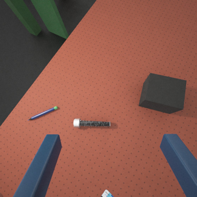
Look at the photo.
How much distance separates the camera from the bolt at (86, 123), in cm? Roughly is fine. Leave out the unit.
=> 31
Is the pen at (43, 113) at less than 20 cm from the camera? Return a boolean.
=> false
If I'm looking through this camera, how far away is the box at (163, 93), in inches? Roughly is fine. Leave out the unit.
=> 11
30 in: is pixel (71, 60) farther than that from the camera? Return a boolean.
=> false
